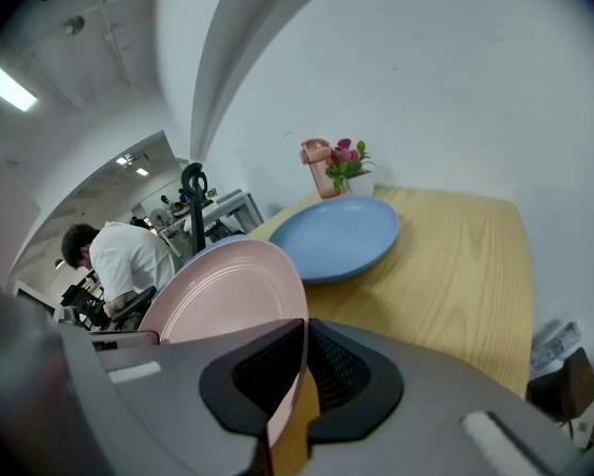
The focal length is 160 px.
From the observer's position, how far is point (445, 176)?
268 millimetres

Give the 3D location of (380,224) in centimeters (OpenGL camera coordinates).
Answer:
(14.9, 2.5, -26.4)

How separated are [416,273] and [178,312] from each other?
1.062 ft

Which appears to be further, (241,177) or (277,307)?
(241,177)

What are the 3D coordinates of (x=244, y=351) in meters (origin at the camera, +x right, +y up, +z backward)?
(-0.026, -0.054, -0.066)

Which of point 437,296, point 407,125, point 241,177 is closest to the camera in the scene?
point 437,296

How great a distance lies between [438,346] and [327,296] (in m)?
0.14

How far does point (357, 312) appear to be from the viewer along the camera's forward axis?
17.5 centimetres

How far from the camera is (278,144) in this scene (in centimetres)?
67.6

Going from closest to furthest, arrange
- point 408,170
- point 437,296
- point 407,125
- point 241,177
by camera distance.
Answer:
point 437,296 < point 407,125 < point 408,170 < point 241,177

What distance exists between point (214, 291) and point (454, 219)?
400 mm

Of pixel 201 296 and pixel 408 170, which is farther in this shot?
pixel 408 170

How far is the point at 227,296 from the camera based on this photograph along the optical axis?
18.2 centimetres

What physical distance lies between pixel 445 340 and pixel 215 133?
68.37 inches

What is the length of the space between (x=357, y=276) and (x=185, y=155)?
296.7 cm

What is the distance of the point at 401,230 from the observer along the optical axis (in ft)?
0.83

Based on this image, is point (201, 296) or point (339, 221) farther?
point (339, 221)

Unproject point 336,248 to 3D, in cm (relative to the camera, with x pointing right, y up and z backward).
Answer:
(7.1, -1.9, -28.3)

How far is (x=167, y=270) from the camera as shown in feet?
2.24

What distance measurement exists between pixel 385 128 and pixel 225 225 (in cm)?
286.7

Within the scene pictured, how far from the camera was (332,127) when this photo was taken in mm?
432

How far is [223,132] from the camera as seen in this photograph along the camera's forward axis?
106.0 cm

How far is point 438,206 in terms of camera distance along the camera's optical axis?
254 millimetres
